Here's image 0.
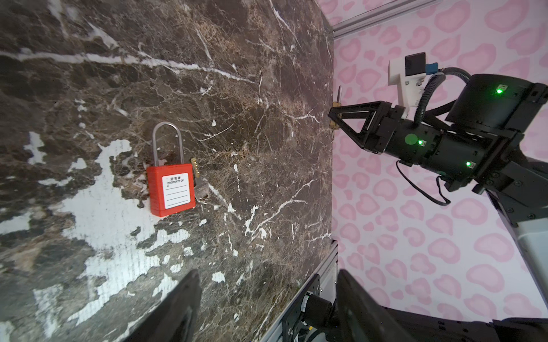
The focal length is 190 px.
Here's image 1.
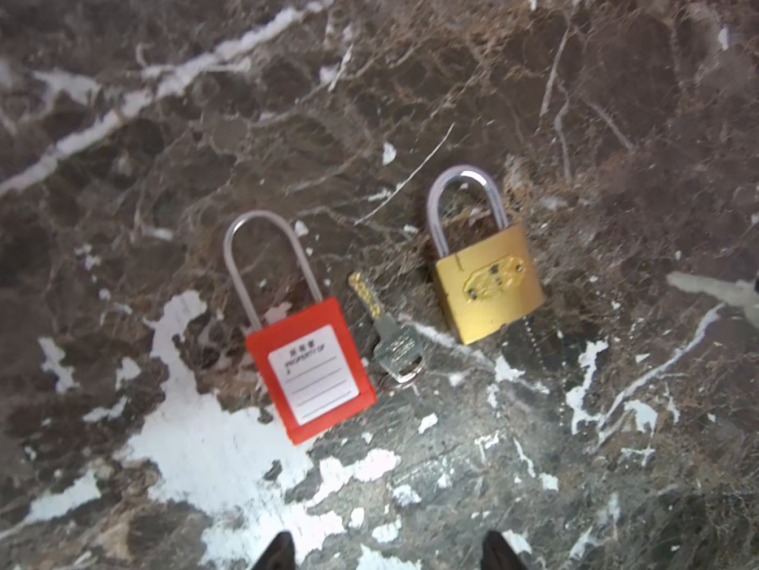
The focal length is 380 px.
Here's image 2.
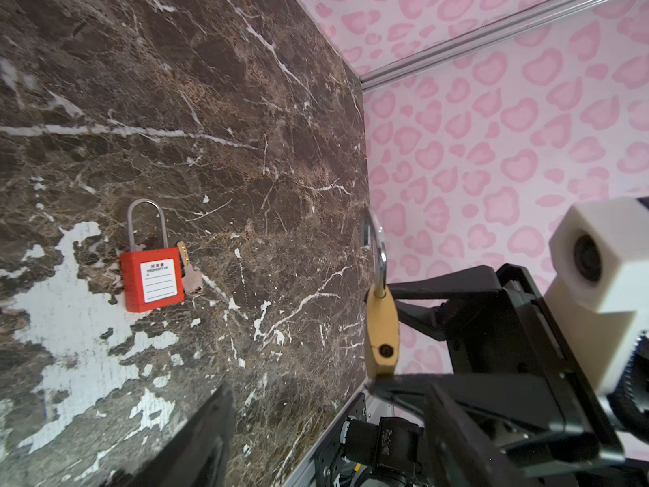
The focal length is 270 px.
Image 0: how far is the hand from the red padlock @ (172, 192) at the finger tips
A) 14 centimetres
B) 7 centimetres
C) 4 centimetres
A
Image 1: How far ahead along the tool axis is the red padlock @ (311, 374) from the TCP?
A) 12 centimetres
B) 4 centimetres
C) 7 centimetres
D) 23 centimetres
C
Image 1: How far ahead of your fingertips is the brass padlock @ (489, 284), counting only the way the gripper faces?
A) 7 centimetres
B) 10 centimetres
B
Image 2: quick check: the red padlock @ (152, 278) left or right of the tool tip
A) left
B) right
A
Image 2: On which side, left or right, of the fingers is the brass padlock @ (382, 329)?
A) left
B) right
B
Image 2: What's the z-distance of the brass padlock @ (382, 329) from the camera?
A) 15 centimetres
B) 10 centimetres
A
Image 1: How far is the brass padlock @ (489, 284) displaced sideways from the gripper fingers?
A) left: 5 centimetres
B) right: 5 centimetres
B
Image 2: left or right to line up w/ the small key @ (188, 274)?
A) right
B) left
B
